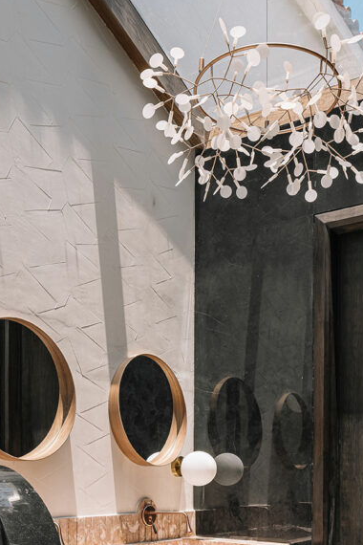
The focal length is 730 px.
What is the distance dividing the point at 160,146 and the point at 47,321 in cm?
126

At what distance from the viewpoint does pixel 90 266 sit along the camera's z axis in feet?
10.8

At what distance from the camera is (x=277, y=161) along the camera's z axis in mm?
2567

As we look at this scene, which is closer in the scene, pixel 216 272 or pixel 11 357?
pixel 11 357

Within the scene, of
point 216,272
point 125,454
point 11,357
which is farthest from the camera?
point 216,272

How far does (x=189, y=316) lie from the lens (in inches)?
153

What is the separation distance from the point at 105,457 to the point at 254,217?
56.8 inches

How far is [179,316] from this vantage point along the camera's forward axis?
12.5 ft

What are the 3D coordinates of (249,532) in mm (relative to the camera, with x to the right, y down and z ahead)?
(339, 1289, 3474)

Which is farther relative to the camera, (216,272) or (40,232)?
(216,272)

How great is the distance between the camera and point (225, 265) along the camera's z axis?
12.6 feet

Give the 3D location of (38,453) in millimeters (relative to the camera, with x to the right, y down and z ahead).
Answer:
(-560, 710, 2802)

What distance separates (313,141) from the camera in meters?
2.67

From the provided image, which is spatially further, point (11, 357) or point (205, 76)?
point (205, 76)

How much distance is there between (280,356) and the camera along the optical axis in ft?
11.6

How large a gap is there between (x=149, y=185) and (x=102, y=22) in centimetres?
76

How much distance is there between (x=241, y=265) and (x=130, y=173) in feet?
2.38

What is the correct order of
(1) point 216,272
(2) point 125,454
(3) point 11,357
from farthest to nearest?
(1) point 216,272, (2) point 125,454, (3) point 11,357

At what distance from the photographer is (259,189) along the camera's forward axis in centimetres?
379

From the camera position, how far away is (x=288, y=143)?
3728 millimetres

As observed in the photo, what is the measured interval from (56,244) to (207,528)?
165 cm

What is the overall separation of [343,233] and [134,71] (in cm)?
129

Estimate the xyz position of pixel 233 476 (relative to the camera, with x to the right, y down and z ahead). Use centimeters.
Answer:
(26, 102, 354)
